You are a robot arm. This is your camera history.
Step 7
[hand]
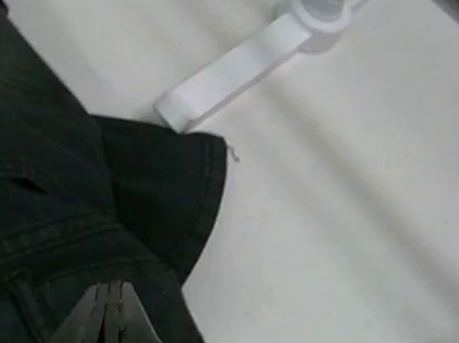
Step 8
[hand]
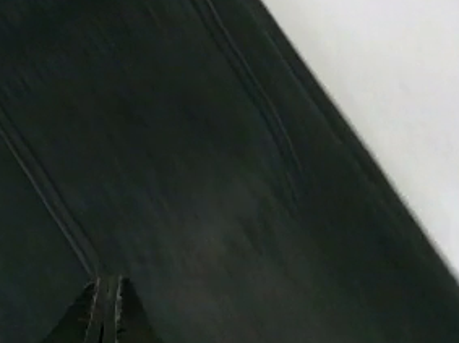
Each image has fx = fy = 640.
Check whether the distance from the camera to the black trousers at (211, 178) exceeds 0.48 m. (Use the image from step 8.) No.
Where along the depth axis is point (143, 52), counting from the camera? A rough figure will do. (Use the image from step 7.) 0.51 m.
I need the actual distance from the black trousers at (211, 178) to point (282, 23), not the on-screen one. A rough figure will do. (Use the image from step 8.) 0.10 m.
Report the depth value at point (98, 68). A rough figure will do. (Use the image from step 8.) 0.33 m.
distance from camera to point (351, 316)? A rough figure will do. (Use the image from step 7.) 0.45 m.
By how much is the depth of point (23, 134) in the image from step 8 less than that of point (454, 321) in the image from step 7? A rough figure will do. 0.15 m.
